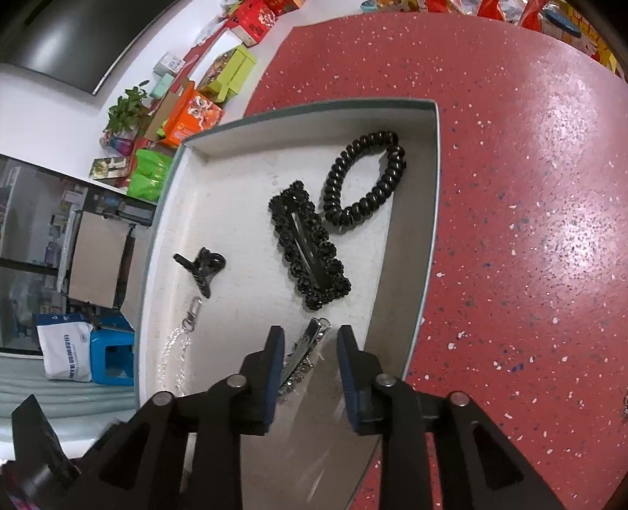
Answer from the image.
Checking: how far is pixel 344,112 from my camera right now in centimetres?
12.9
Would you say pixel 409,260 lies more than 10 cm from where the camera is?
Yes
Check which of pixel 444,260 and pixel 114,264 is farther from the camera.
pixel 114,264
How far apart are pixel 114,264 and pixel 452,329 in real space, point to point in centimetres?
124.3
How far back from the lens is pixel 452,329 in centimetres?
10.9
